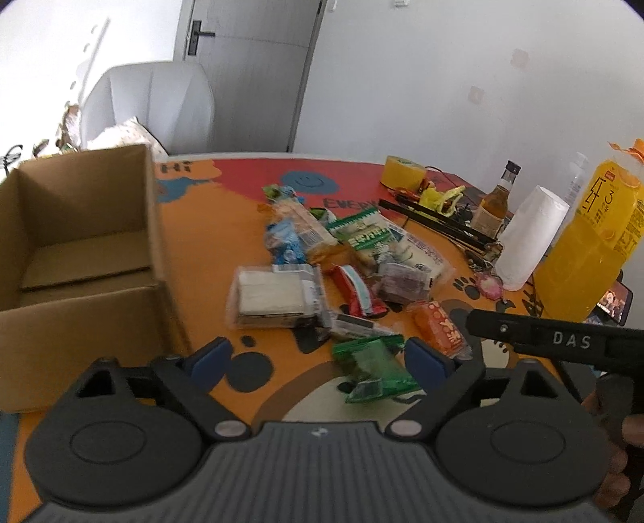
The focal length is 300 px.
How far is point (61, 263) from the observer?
0.707ft

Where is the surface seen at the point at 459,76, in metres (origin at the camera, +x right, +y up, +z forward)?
(0.462, 0.639, 0.757)

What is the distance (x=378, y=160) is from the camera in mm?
1226

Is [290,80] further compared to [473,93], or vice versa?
[290,80]

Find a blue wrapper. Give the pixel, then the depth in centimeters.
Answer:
(284, 241), 28.2 centimeters

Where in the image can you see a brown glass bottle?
(497, 205)

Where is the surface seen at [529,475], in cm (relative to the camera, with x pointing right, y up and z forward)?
(4.0, -4.0, 3.6)

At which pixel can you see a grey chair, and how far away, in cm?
[149, 105], 79.8 cm

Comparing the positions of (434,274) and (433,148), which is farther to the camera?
(433,148)

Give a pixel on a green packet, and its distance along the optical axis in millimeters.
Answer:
(372,368), 193 millimeters

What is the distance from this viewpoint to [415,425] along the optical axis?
6.1cm

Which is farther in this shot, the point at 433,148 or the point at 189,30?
the point at 189,30

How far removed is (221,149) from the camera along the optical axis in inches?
73.06

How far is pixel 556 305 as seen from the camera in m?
0.334

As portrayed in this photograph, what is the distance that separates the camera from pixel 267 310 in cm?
22.6

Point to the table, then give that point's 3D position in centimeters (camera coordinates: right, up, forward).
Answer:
[213, 225], at (-12.2, 5.1, 33.1)

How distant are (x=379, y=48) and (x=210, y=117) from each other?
33.07 inches

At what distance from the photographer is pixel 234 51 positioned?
4.696 ft

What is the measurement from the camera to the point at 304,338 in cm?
23.8

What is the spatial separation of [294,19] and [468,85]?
136.8 centimetres

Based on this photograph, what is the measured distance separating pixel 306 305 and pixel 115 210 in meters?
0.220

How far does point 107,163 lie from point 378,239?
291 millimetres
